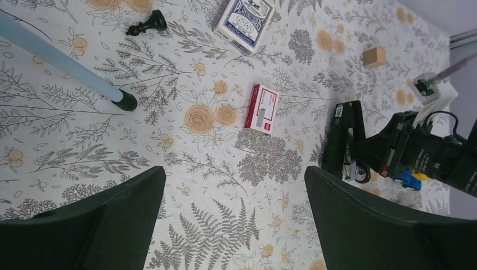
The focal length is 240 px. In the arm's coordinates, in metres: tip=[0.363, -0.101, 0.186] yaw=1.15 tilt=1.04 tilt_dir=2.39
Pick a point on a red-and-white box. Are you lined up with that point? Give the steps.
Red-and-white box: pixel (264, 101)
Spot straight below the gripper: (169, 162)
Offset right in the image ≈ 0.130 m
Offset up in the image ≈ 0.089 m
Image right, in the arm's axes = (cos(yaw), sin(yaw)) = (cos(1.15), sin(1.15)) = (0.408, 0.913)
Image up, in the arm's axes = (-sin(yaw), cos(yaw)) = (-0.913, 0.408)
Move = offset right · image right + offset up · image up = 0.130 · (0.408, 0.913) + 0.089 · (-0.913, 0.408) = (-0.028, 0.155) m
Target = tip + move = (0.363, -0.101) + (-0.028, 0.155) = (0.335, 0.054) m
Length of the move = √((-0.028)² + 0.155²) = 0.158 m
Lined up (within 0.02 m)? 0.158 ≥ 0.02, so no
